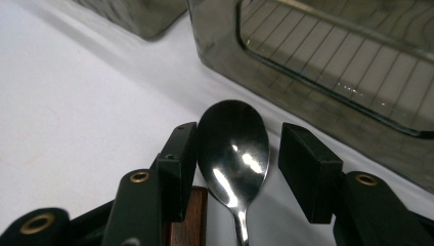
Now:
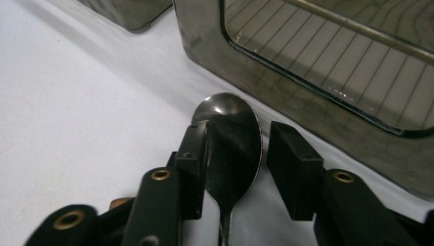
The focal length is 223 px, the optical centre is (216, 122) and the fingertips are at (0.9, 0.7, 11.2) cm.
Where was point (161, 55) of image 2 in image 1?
[176, 62]
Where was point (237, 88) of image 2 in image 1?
[252, 92]
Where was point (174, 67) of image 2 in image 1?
[189, 73]
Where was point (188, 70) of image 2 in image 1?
[203, 75]
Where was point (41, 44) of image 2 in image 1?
[63, 56]
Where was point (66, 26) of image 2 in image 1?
[84, 37]
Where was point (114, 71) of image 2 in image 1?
[132, 79]
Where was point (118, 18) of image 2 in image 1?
[133, 28]
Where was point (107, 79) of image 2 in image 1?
[127, 87]
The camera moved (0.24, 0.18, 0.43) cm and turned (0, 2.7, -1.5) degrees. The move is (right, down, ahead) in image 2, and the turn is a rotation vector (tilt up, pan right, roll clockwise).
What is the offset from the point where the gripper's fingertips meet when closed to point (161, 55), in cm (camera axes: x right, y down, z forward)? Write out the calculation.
Same point in image 1: (176, 62)
Lens distortion: small
Corrected for the turn = (176, 62) rotated by (0, -2.7, 1.5) degrees = (167, 60)
Parallax in x = 167 - 161 = 6 px, too small to triangulate
Estimated depth ≈ 14.3 cm
Right of the camera = (x - centre x) * depth / focal length = (161 - 216) * 14.3 / 223 = -3.5 cm
Down from the camera = (y - centre y) * depth / focal length = (55 - 122) * 14.3 / 223 = -4.3 cm
From the fingertips = (right, down, depth) - fingertips = (-3.5, -4.3, 14.3) - (0.9, 0.7, 11.2) = (-4.4, -5.0, 3.1) cm
Is that point where the fingertips would close? no
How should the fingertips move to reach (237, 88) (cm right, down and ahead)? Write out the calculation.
Same point in image 1: (252, 92)
Lens distortion: small
Corrected for the turn = (252, 92) rotated by (0, -2.7, 1.5) degrees = (242, 93)
Parallax in x = 242 - 237 = 5 px, too small to triangulate
Estimated depth ≈ 12.7 cm
Right of the camera = (x - centre x) * depth / focal length = (237 - 216) * 12.7 / 223 = 1.2 cm
Down from the camera = (y - centre y) * depth / focal length = (88 - 122) * 12.7 / 223 = -1.9 cm
From the fingertips = (right, down, depth) - fingertips = (1.2, -1.9, 12.7) - (0.9, 0.7, 11.2) = (0.3, -2.6, 1.5) cm
Is that point where the fingertips would close? no
